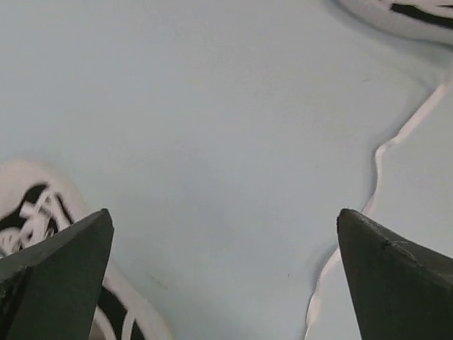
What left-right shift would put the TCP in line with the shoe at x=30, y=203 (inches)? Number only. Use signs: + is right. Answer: -7.0
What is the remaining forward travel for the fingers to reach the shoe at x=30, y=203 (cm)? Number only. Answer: 12.3
